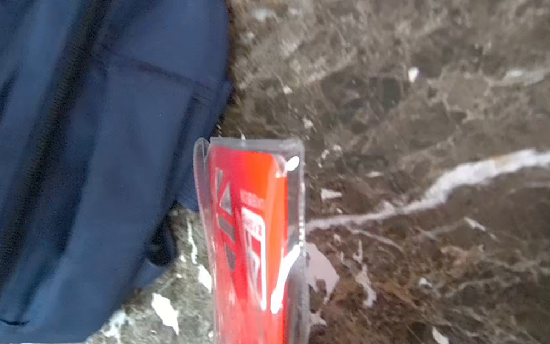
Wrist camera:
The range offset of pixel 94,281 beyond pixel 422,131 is 1.4 inches.
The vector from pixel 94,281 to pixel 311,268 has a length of 4.4 inches.
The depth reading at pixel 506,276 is 5.3 inches.
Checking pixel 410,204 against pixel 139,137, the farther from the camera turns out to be pixel 139,137.
